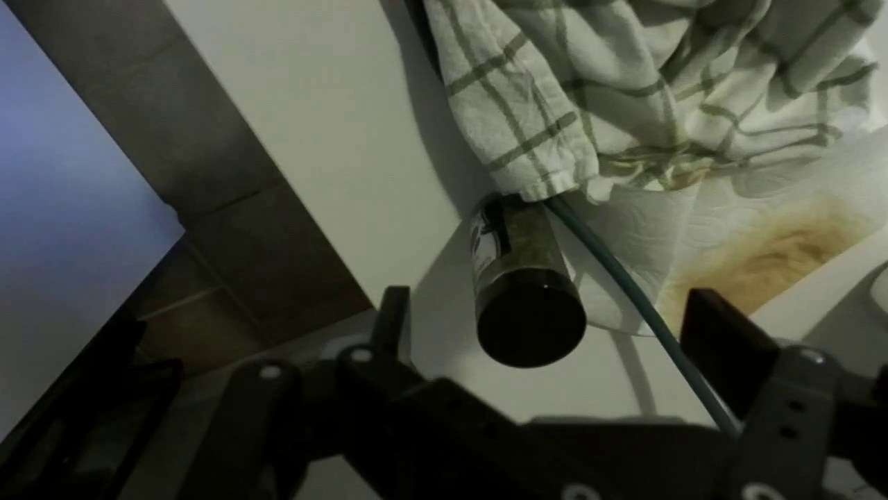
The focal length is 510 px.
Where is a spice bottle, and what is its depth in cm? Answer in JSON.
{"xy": [524, 278], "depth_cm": 20.7}
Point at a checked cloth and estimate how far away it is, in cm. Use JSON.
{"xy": [624, 90], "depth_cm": 20.4}
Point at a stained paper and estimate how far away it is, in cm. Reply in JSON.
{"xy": [790, 250], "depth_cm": 29.3}
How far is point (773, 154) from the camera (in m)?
0.233
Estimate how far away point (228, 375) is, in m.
1.287
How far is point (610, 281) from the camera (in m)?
0.298
